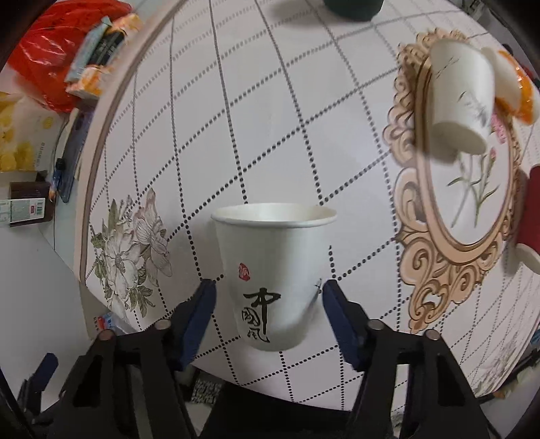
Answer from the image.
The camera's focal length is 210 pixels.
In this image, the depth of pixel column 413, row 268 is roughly 14.6 centimetres.
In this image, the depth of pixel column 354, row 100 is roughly 13.9 centimetres.
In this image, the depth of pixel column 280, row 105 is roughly 15.1 centimetres.
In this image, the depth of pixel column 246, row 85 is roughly 15.3 centimetres.
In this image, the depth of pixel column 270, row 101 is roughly 15.2 centimetres.
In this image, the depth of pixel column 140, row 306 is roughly 20.3 centimetres.
